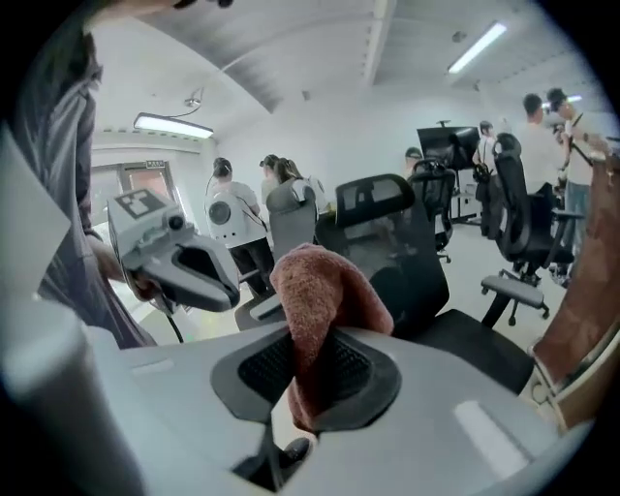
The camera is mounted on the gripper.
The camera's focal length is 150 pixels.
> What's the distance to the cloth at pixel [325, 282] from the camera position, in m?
Approximately 0.095 m.
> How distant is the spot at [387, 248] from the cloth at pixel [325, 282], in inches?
Estimated: 21.6 in.
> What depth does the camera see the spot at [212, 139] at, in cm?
Maybe 236.7 cm.
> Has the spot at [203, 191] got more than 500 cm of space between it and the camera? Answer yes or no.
No.
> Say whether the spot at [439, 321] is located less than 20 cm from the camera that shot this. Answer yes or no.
No.
